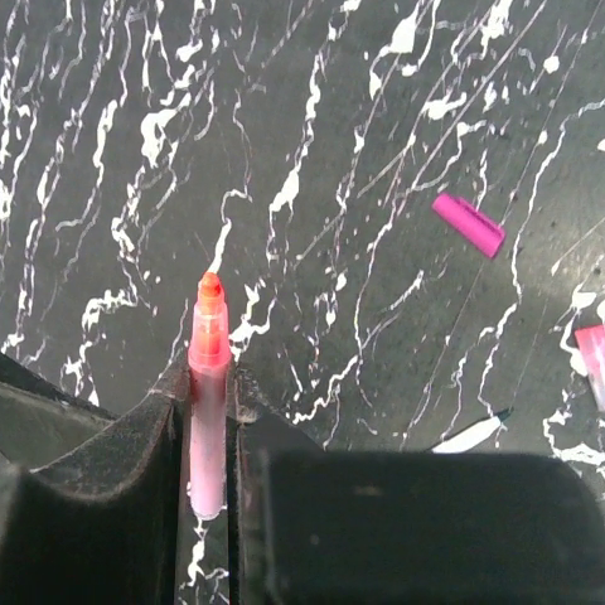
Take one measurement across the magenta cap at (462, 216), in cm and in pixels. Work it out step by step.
Real size ≈ 4.1 cm
Edge pixels: (437, 196), (499, 246)
Size in pixels = √((499 − 437)² + (246 − 196)²) = 80 px
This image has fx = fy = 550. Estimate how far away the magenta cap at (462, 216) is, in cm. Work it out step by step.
Distance from the camera = focal length × real size ÷ size in pixels = 550 × 4.1 ÷ 80 = 28.2 cm
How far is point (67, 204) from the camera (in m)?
0.46
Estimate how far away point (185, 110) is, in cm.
39.3
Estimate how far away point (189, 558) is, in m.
0.09
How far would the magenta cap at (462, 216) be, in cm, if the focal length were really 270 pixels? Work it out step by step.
Distance from the camera = focal length × real size ÷ size in pixels = 270 × 4.1 ÷ 80 = 13.8 cm
